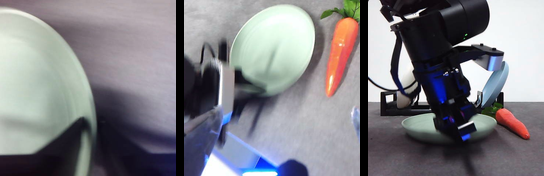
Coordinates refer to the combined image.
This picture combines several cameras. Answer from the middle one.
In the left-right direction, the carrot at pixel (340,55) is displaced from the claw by 8.8 centimeters to the right.
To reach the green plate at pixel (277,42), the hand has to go left.
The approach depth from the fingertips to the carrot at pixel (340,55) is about 19.8 centimeters.
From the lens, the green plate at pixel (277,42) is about 41.5 centimeters away.
